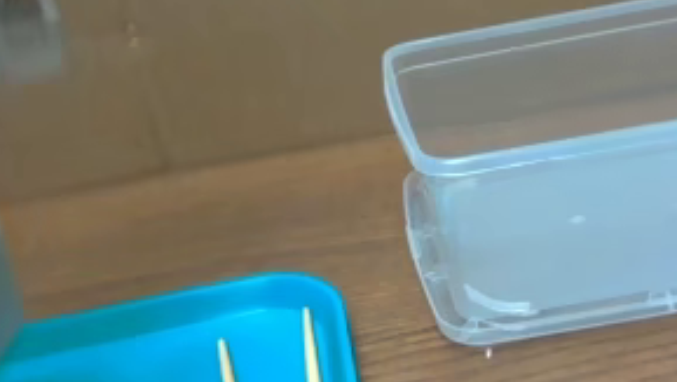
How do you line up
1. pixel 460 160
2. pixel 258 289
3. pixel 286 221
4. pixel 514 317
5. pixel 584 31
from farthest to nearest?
pixel 286 221
pixel 584 31
pixel 258 289
pixel 514 317
pixel 460 160

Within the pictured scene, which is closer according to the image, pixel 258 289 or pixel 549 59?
pixel 258 289

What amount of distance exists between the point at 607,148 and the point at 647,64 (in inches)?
7.78

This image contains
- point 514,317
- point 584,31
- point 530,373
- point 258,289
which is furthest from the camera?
point 584,31

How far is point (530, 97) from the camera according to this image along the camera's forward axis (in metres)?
0.495

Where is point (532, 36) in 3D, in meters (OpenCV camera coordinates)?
(0.123, -0.098, 0.476)

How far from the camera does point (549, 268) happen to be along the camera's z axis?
375mm

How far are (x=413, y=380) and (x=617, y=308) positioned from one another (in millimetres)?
109

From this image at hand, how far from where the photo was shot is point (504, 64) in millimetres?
482

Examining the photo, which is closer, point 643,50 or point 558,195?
point 558,195

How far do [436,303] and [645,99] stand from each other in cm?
21.8

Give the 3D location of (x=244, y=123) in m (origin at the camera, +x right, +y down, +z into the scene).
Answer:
(-0.077, -0.056, 0.631)

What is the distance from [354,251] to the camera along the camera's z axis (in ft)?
1.594

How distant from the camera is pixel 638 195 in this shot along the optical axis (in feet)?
1.147

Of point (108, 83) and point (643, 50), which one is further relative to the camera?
point (108, 83)

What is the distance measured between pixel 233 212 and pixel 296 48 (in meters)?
0.140

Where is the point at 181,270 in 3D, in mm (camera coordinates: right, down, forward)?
(-103, 52, 505)

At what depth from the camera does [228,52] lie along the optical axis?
1.970ft

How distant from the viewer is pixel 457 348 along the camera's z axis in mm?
387

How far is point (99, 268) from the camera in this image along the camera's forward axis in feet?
1.733

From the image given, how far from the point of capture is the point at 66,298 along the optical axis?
49.8 cm

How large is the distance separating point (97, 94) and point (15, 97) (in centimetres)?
6.6

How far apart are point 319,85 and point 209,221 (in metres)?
0.145
